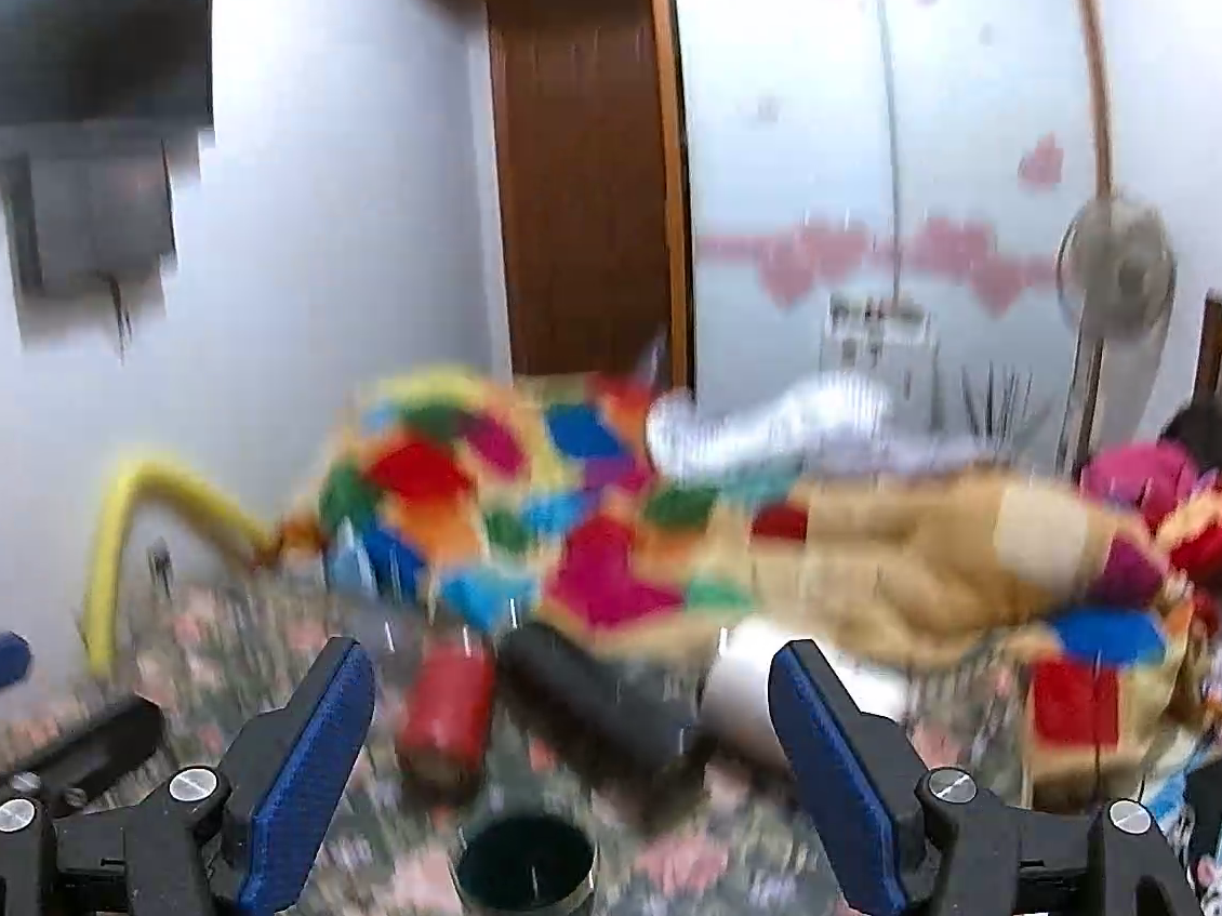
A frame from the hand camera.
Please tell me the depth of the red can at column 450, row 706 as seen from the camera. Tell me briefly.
The range from the camera to the red can at column 450, row 706 is 442 mm.
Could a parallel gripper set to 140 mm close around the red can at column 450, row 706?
Yes
